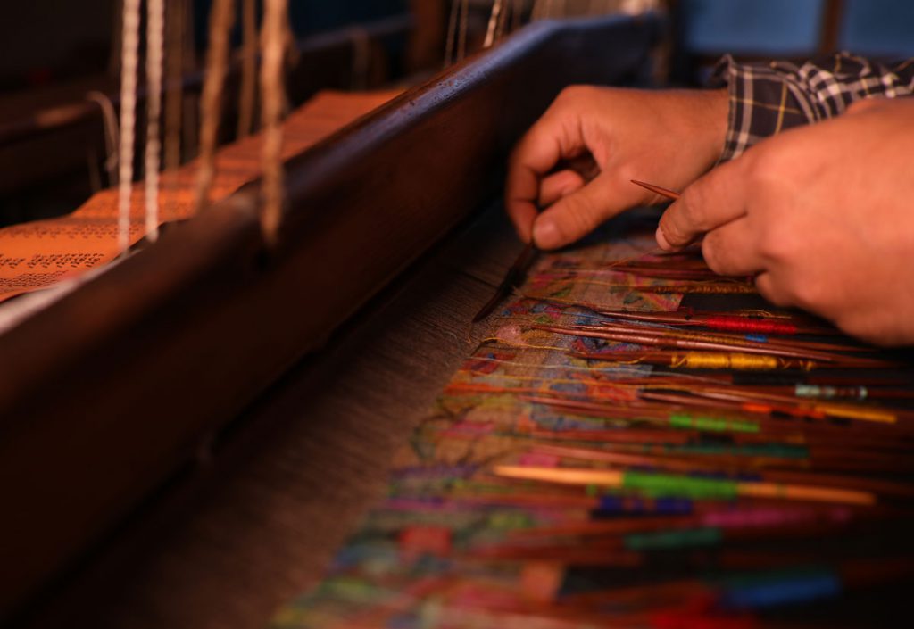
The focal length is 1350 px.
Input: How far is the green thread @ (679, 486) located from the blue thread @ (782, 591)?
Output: 61 mm.
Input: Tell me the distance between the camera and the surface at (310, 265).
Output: 556 mm.
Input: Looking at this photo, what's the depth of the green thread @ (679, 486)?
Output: 515 mm.
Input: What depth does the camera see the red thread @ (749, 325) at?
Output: 637 mm.
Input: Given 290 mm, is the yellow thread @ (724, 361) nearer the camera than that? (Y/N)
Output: N.
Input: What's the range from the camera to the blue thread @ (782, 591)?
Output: 471 mm.
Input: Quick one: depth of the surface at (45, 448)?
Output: 450 mm.
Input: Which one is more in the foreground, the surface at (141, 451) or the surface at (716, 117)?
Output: The surface at (141, 451).
